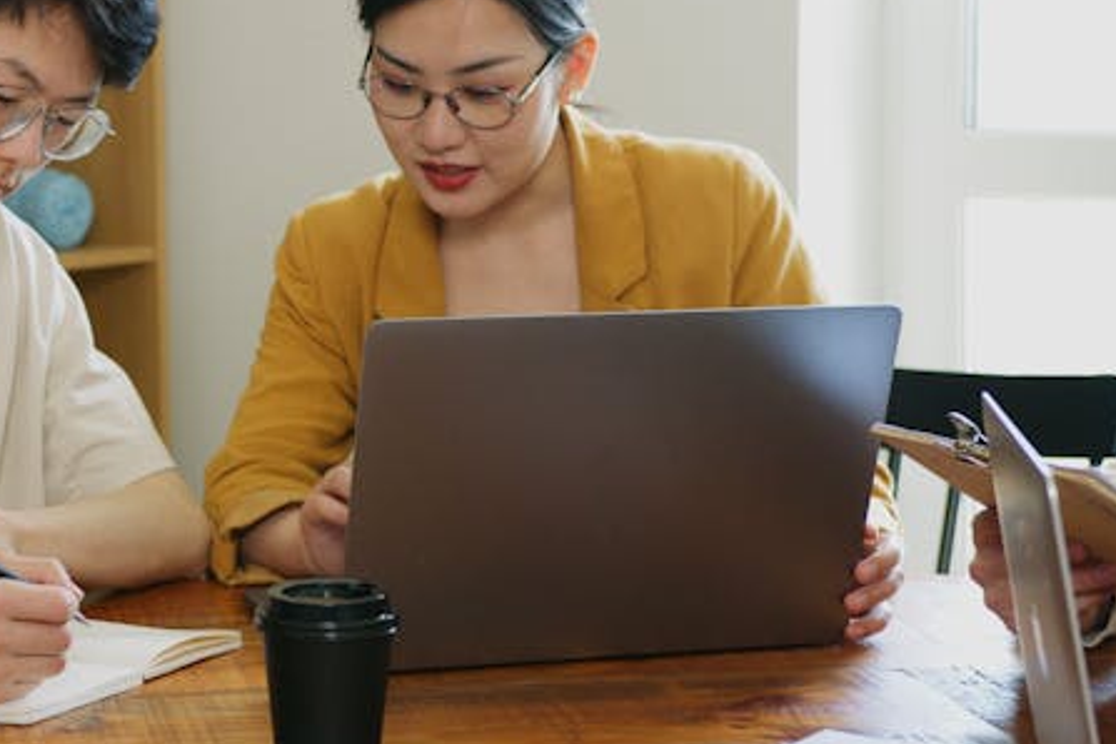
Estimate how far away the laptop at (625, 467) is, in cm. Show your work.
Opposite edges: (353, 498), (879, 477)
Real span: about 35.4 cm
Apparent span = sqrt((879 - 353)^2 + (498 - 477)^2) = 526 px
Focal length: about 2240 px
Depth = focal length * real span / apparent span = 2240 * 35.4 / 526 = 150.8 cm
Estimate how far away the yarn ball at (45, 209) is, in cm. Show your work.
Opposite edges: (26, 180), (88, 236)
Real span: about 12.2 cm
Apparent span = sqrt((88 - 26)^2 + (236 - 180)^2) = 84 px
Depth = focal length * real span / apparent span = 2240 * 12.2 / 84 = 325.3 cm
